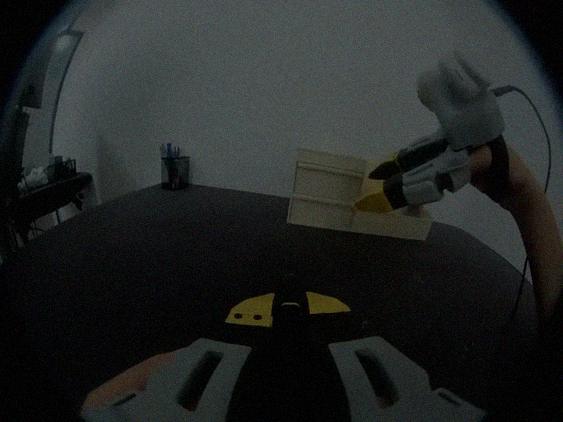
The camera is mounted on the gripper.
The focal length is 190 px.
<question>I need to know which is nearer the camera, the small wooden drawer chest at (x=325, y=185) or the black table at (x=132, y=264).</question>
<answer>The black table</answer>
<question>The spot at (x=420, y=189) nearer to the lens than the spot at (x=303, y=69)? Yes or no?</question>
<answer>Yes</answer>
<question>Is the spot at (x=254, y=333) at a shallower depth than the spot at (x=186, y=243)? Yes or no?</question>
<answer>Yes</answer>
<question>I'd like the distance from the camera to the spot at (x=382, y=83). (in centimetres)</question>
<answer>43.2 centimeters</answer>
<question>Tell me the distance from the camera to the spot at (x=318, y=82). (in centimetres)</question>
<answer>45.4 centimeters</answer>
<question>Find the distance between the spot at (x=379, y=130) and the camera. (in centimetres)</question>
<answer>48.5 centimeters</answer>
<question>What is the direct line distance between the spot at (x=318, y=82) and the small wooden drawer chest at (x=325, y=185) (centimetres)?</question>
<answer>35.6 centimeters</answer>
